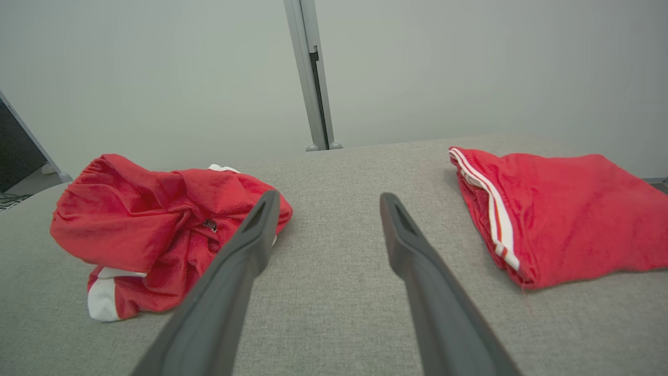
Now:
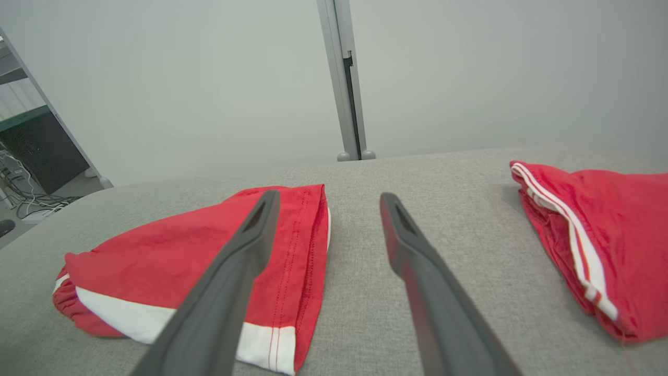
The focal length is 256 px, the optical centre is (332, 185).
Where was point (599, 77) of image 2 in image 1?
[541, 75]
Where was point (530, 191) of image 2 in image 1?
[463, 171]
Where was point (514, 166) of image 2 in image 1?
[451, 150]
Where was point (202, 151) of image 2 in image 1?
[169, 144]
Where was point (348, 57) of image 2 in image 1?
[314, 52]
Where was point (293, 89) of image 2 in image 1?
[260, 81]
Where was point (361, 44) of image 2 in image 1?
[328, 41]
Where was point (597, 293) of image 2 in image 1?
[504, 249]
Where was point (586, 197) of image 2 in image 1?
[507, 175]
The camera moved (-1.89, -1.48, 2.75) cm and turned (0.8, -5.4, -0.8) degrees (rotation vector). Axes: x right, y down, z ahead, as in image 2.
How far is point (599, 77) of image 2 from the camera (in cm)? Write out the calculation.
In image 1: (541, 75)
Lens distortion: too large to triangulate
Estimated depth ~ 53.5 cm
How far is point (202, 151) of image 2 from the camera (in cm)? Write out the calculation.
In image 1: (169, 144)
Lens distortion: small
Corrected for the turn = (169, 144) rotated by (-0.8, 5.4, 0.8) degrees = (202, 148)
Parallax in y = 148 - 151 = -3 px, too small to triangulate
Estimated depth ~ 83.1 cm
